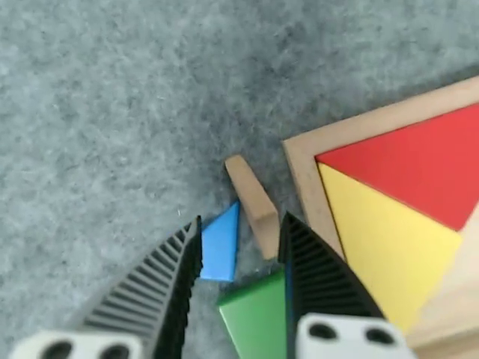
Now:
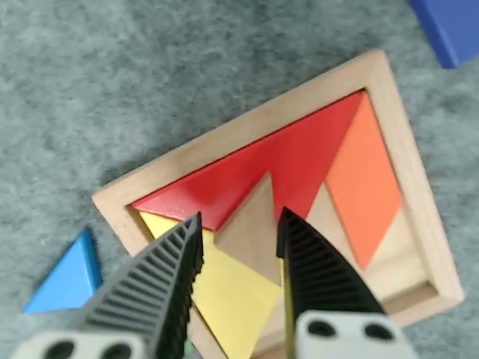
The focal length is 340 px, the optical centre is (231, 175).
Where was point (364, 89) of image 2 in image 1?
out of view
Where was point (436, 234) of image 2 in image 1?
out of view
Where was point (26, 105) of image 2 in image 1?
[192, 80]
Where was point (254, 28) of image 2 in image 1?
[401, 22]
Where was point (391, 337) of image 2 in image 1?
on the gripper
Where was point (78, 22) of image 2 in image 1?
[251, 11]
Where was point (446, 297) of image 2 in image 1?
out of view
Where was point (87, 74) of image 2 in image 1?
[251, 55]
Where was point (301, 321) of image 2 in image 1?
on the gripper
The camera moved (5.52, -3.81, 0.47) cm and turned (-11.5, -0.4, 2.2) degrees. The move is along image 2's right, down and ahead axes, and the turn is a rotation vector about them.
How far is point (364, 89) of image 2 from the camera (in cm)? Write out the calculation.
Match in image 1: out of view, so can't triangulate
Estimated depth: about 11.1 cm
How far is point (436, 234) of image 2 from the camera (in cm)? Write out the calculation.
Match in image 1: out of view, so can't triangulate
Estimated depth: about 12.2 cm
